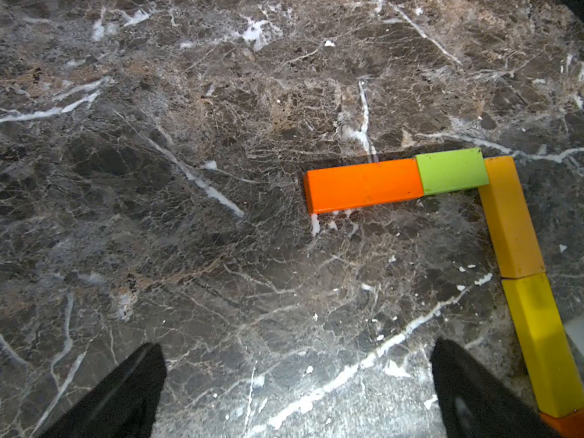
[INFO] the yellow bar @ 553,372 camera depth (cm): 21
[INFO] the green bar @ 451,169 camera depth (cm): 23
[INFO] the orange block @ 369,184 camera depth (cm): 22
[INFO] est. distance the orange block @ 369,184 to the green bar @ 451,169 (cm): 7
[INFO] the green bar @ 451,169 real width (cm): 3
